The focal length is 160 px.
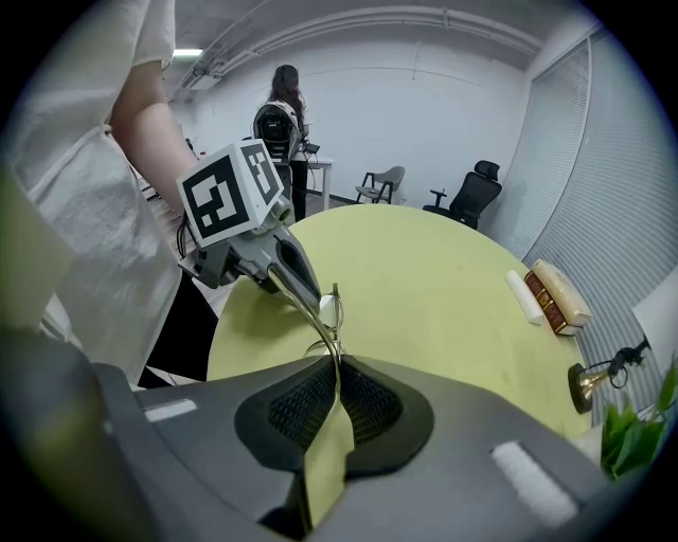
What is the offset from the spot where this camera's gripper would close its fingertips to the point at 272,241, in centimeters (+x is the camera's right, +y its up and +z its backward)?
(-6.5, 8.7, -5.9)

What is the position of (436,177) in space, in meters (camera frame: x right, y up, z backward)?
(1.291, 1.261, -1.720)

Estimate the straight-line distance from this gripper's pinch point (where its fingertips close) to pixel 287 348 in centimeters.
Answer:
10.0

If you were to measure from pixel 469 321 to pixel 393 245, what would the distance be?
0.23 meters

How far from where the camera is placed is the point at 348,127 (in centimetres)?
188.1

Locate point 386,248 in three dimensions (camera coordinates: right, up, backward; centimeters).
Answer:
(11.1, 5.8, -36.1)

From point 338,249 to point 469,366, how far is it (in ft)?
1.02

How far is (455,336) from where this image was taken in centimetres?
20.7

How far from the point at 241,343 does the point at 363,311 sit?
17.2cm

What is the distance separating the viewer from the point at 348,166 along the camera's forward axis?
2.24 meters

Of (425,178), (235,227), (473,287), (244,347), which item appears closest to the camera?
(235,227)

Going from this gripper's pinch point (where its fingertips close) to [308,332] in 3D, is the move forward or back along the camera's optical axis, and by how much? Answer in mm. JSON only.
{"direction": "forward", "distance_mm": 93}

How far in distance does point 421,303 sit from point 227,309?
1.008 feet

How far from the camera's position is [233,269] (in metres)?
0.16

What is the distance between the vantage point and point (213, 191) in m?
0.09

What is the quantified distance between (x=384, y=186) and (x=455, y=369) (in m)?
1.86

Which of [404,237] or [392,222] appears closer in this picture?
[404,237]

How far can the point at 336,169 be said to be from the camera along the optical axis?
92.40 inches

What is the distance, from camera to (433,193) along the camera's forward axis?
1649 mm

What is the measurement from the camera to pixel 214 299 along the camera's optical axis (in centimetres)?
109.4

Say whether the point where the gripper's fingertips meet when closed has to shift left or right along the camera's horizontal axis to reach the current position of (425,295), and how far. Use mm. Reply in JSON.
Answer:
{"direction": "right", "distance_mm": 161}

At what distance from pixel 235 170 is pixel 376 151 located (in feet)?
8.35

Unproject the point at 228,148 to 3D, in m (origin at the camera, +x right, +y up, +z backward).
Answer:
(-0.079, 0.089, -0.083)

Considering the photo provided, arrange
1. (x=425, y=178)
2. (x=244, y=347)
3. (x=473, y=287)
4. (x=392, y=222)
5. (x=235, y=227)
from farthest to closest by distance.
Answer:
(x=425, y=178) > (x=392, y=222) > (x=473, y=287) > (x=244, y=347) > (x=235, y=227)

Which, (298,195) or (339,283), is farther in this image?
(298,195)

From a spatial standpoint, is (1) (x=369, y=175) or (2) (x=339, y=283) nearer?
(2) (x=339, y=283)

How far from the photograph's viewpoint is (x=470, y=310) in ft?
0.81
